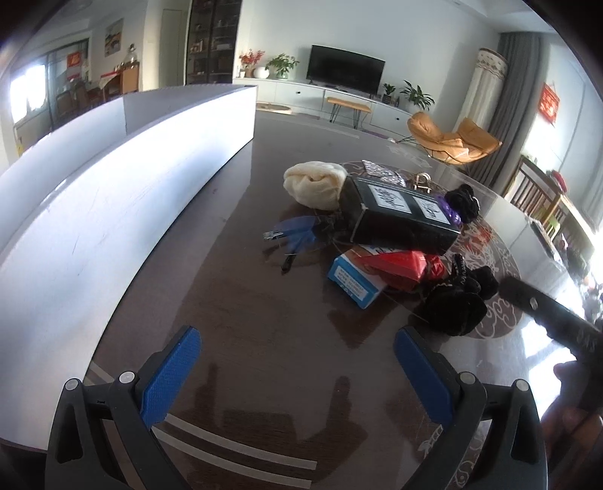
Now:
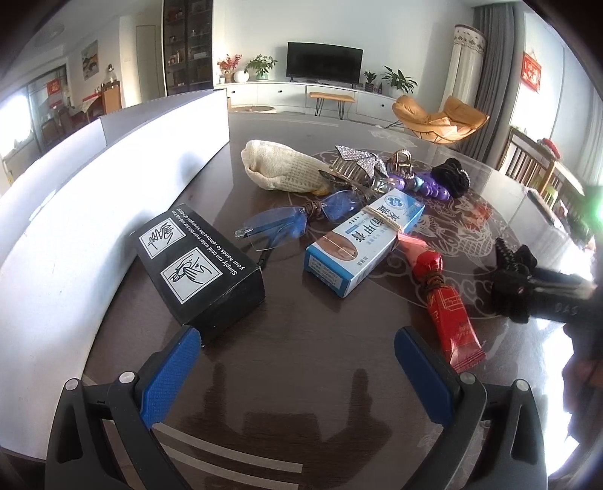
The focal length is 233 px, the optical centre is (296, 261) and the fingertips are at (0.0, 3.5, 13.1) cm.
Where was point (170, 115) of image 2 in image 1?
[202, 107]
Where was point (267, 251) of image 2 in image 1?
[292, 256]
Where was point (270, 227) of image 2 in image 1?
[295, 233]
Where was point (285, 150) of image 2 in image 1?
[327, 166]
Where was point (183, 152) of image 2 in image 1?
[211, 145]
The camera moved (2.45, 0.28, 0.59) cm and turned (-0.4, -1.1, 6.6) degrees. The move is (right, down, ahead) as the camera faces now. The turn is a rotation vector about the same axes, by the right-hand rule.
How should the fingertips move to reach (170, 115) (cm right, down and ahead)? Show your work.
Same point in image 1: (202, 107)
Lens distortion: too large to triangulate
Depth ≈ 18.0 cm
Right of the camera ≈ -13.0 cm
Down from the camera ≈ -15.1 cm
Offset = (right, down, depth) - fingertips = (-13.0, -15.1, 18.0) - (0.0, 3.5, 13.1) = (-13.0, -18.6, 4.9) cm
Would closing now pinch that exact spot? no
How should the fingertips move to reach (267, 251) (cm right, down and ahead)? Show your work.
Same point in image 1: (292, 256)
Lens distortion: small
With the camera's turn undone = (292, 256) rotated by (0.4, 1.1, -6.6) degrees = (296, 255)
Shift in x = 296 - 267 = 29 px
Pixels from centre = 296 - 296 = 0 px
Depth = (focal length * move right - pixels from centre * move ahead) / shift = (233 * 2.45 - 0 * 0.59) / 29 = (570.85 - 0) / 29 = 570.85 / 29 = 19.7 cm
Right of the camera = (x - centre x) * depth / focal length = (267 - 296) * 19.7 / 233 = -2.5 cm
Down from the camera = (y - centre y) * depth / focal length = (251 - 261) * 19.7 / 233 = -0.8 cm
Offset = (right, down, depth) - fingertips = (-2.5, -0.8, 19.7) - (0.0, 3.5, 13.1) = (-2.5, -4.3, 6.6) cm
Would closing now pinch that exact spot? no
